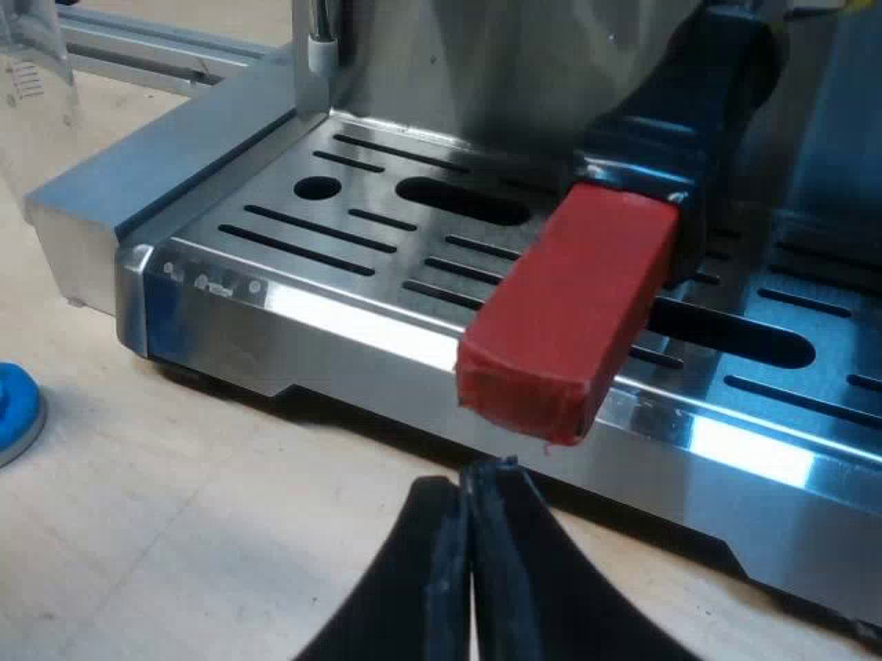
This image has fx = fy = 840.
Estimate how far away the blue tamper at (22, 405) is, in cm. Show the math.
Actual size ≈ 3.1 cm
Edges: (22, 369), (22, 452)
Size in pixels = 452 - 369 = 83 px
Depth = focal length * actual size / size in pixels = 840 * 3.1 / 83 = 31.4 cm
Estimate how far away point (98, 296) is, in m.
0.362
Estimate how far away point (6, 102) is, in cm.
37.5
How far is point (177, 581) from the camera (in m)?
0.267
